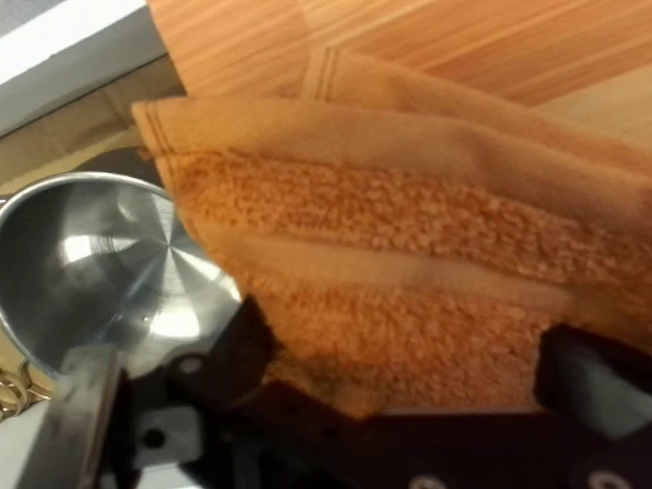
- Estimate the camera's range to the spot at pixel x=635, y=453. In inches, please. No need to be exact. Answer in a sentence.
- The spot at pixel x=635, y=453 is at a depth of 3 in.
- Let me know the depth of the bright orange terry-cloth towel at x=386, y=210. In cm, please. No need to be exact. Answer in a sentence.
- The distance from the camera to the bright orange terry-cloth towel at x=386, y=210 is 12 cm.
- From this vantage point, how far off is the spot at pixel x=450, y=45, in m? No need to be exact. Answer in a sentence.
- The spot at pixel x=450, y=45 lies at roughly 0.12 m from the camera.
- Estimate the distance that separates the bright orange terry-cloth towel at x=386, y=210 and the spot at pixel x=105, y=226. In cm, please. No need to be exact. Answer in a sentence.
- A straight line from the bright orange terry-cloth towel at x=386, y=210 to the spot at pixel x=105, y=226 would be 17 cm long.
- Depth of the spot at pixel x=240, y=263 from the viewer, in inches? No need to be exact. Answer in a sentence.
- The spot at pixel x=240, y=263 is at a depth of 5 in.
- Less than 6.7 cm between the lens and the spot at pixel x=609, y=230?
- no
